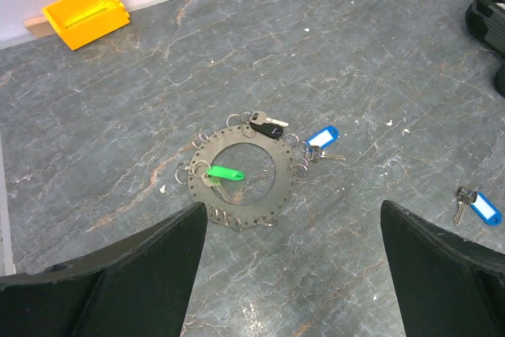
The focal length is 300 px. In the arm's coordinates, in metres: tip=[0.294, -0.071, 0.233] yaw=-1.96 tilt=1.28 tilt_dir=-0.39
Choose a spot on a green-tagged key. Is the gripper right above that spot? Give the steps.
Green-tagged key: pixel (217, 171)
Spot straight below the gripper: (295, 259)
Error right in the image ~ -0.097 m
Error up in the image ~ 0.106 m
Image right, in the arm's axes = (cos(yaw), sin(yaw)) = (cos(-1.96), sin(-1.96)) = (-0.379, -0.925)
Image up, in the arm's axes = (-sin(yaw), cos(yaw)) = (0.925, -0.379)
Move = error right * image right + error up * image up = -0.097 * (-0.379, -0.925) + 0.106 * (0.925, -0.379) = (0.135, 0.050) m
New position = tip + move = (0.294, -0.071) + (0.135, 0.050) = (0.429, -0.021) m
Distance to move = sqrt(0.135**2 + 0.050**2) = 0.144 m
Lined up (within 0.02 m)? 0.144 >= 0.02, so no
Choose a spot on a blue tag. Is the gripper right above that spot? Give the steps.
Blue tag: pixel (482, 206)
Spot straight below the gripper: (295, 259)
Error right in the image ~ 0.234 m
Error up in the image ~ 0.060 m
Image right, in the arm's axes = (cos(yaw), sin(yaw)) = (cos(-1.96), sin(-1.96)) = (-0.379, -0.925)
Image up, in the arm's axes = (-sin(yaw), cos(yaw)) = (0.925, -0.379)
Move = error right * image right + error up * image up = 0.234 * (-0.379, -0.925) + 0.060 * (0.925, -0.379) = (-0.033, -0.239) m
New position = tip + move = (0.294, -0.071) + (-0.033, -0.239) = (0.261, -0.310) m
Distance to move = sqrt((-0.033)**2 + (-0.239)**2) = 0.241 m
Lined up (within 0.02 m)? 0.241 >= 0.02, so no
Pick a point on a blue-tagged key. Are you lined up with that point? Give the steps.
Blue-tagged key: pixel (325, 137)
Spot straight below the gripper: (295, 259)
Error right in the image ~ 0.040 m
Error up in the image ~ 0.158 m
Image right, in the arm's axes = (cos(yaw), sin(yaw)) = (cos(-1.96), sin(-1.96)) = (-0.379, -0.925)
Image up, in the arm's axes = (-sin(yaw), cos(yaw)) = (0.925, -0.379)
Move = error right * image right + error up * image up = 0.040 * (-0.379, -0.925) + 0.158 * (0.925, -0.379) = (0.131, -0.097) m
New position = tip + move = (0.294, -0.071) + (0.131, -0.097) = (0.425, -0.168) m
Distance to move = sqrt(0.131**2 + (-0.097)**2) = 0.163 m
Lined up (within 0.02 m)? 0.163 >= 0.02, so no
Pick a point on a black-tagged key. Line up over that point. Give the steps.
Black-tagged key: pixel (269, 129)
Spot straight below the gripper: (295, 259)
Error right in the image ~ -0.034 m
Error up in the image ~ 0.170 m
Image right, in the arm's axes = (cos(yaw), sin(yaw)) = (cos(-1.96), sin(-1.96)) = (-0.379, -0.925)
Image up, in the arm's axes = (-sin(yaw), cos(yaw)) = (0.925, -0.379)
Move = error right * image right + error up * image up = -0.034 * (-0.379, -0.925) + 0.170 * (0.925, -0.379) = (0.170, -0.033) m
New position = tip + move = (0.294, -0.071) + (0.170, -0.033) = (0.464, -0.104) m
Distance to move = sqrt(0.170**2 + (-0.033)**2) = 0.173 m
Lined up already (within 0.02 m)? 0.173 >= 0.02, so no
